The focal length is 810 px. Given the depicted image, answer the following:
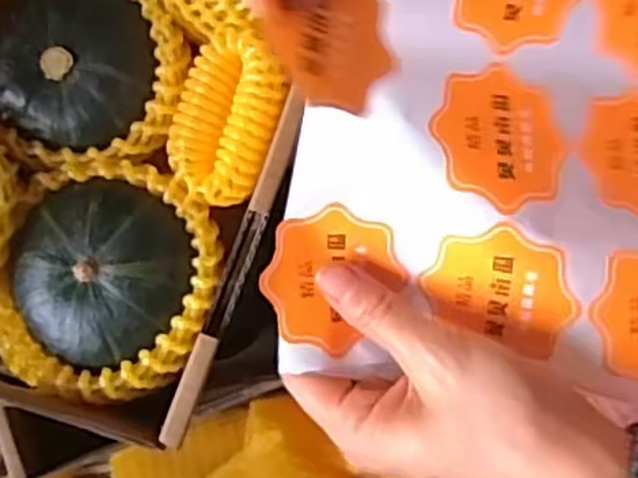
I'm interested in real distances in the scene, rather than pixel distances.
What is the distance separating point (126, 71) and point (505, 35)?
0.569 ft

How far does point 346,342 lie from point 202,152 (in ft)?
0.366

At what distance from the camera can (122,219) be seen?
0.365 meters

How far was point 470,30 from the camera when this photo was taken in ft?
1.059

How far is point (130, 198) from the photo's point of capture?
0.375 m

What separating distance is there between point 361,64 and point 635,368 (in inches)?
6.55

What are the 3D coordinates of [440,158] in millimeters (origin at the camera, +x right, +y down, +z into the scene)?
(46, -32, 314)

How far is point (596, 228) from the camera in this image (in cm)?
32.9

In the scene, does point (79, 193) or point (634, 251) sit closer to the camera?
point (634, 251)

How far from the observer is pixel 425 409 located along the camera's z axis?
0.306m

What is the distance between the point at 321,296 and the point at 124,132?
0.129 meters

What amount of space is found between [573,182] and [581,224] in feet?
0.057

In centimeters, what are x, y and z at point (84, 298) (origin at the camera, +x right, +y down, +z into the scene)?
(-10.4, 2.6, 35.9)

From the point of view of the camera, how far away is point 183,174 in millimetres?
375

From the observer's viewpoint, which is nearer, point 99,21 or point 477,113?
point 477,113

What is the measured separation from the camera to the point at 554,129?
13.19 inches

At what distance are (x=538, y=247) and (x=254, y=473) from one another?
261 millimetres

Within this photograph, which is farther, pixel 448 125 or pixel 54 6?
pixel 54 6

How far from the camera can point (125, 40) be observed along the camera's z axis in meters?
0.377

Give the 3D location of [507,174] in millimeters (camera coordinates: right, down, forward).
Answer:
(73, -26, 323)

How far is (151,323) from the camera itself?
365 millimetres
